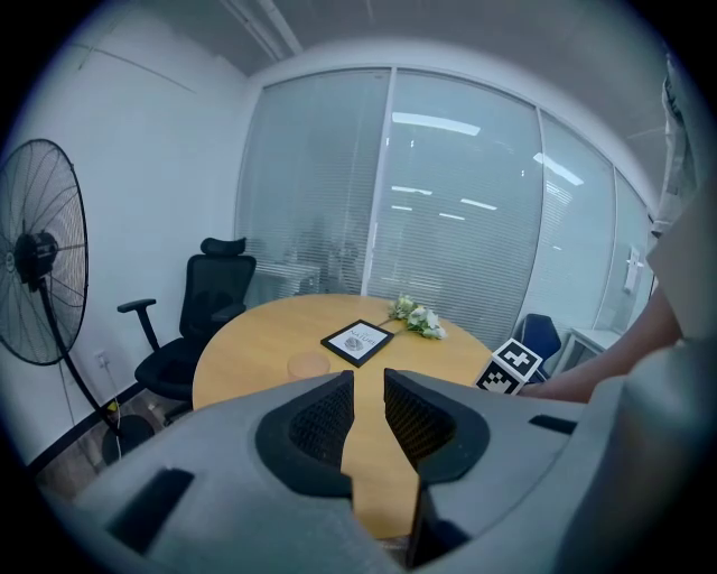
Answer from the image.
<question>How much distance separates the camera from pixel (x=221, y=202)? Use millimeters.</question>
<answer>That's 987 millimeters.</answer>
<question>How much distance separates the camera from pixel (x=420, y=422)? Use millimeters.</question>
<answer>That's 63 millimeters.</answer>
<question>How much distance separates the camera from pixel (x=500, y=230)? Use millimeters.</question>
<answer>That's 831 millimeters.</answer>
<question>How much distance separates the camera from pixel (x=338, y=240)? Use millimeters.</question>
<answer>That's 1027 millimeters.</answer>
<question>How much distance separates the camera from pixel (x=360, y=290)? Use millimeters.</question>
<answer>That's 1075 millimeters.</answer>
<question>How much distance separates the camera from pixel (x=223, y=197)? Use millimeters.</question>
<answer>That's 990 millimeters.</answer>
